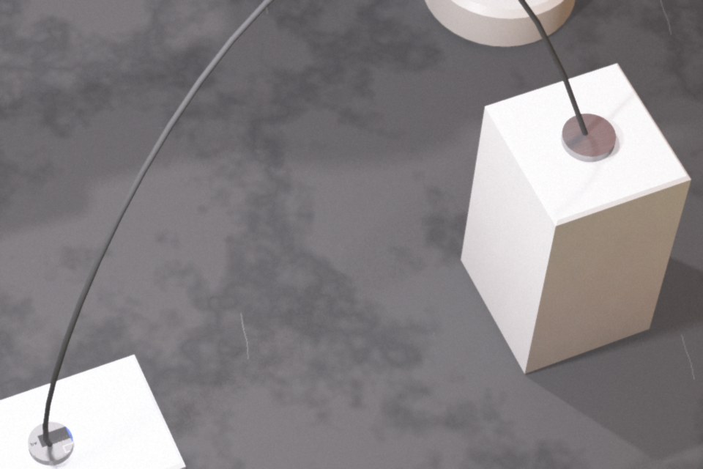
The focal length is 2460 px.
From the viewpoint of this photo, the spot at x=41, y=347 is 5ft away.
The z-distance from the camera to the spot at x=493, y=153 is 4ft.
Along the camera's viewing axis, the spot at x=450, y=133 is 5ft out.
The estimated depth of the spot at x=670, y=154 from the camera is 4ft.
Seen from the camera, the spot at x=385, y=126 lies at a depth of 5ft.
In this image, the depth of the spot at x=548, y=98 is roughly 4ft.
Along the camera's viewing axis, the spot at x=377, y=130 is 5ft out.
